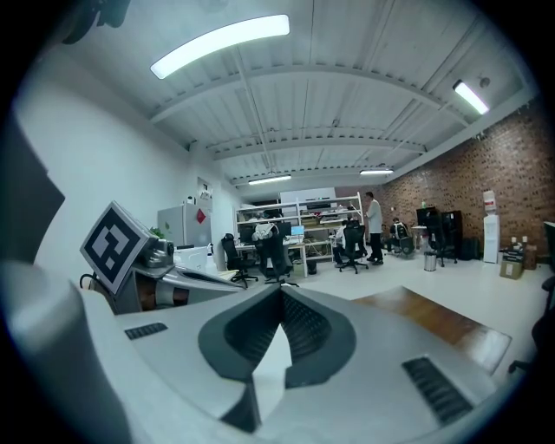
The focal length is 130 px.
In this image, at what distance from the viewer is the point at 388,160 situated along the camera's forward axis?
10.210 feet

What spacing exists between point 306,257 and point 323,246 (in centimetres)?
63.4

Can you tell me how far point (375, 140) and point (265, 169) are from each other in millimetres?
2887

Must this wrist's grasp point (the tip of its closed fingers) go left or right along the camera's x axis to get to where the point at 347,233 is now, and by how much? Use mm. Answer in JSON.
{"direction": "right", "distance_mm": 1391}

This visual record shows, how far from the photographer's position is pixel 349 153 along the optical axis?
113.65 inches

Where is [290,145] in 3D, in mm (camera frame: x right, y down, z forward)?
(205, -1506, 2357)

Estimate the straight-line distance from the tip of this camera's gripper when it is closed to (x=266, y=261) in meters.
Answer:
1.97

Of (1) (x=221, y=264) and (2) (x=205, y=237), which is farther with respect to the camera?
(1) (x=221, y=264)

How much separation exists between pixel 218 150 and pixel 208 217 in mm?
1633

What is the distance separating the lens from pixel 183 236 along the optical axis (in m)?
1.25

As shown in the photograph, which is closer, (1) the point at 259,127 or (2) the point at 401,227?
(1) the point at 259,127

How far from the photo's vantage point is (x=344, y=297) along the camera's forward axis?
1640mm

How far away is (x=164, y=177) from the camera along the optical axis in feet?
4.68

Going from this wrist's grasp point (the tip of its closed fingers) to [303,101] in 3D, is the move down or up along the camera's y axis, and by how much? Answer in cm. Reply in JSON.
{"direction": "up", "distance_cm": 177.3}

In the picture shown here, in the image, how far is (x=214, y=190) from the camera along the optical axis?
2.48 m

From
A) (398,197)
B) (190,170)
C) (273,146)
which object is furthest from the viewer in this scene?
(398,197)

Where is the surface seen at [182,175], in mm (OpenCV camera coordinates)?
(-1615, -758, 1793)

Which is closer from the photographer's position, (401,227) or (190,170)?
(190,170)

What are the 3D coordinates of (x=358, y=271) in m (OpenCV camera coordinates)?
(1.643, 1.061, 2.414)

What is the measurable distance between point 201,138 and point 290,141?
168.7 centimetres

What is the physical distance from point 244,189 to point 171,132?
9.447 feet

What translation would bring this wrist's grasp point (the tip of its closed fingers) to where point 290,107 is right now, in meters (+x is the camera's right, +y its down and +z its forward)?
(0.161, -1.748, 1.458)

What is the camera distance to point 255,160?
3.06 metres

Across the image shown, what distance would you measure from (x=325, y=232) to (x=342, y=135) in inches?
106.21

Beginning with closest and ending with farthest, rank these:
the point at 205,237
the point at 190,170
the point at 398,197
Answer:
the point at 205,237
the point at 190,170
the point at 398,197

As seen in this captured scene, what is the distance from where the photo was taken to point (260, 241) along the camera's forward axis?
6.600 feet

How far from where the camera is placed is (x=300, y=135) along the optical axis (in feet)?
7.40
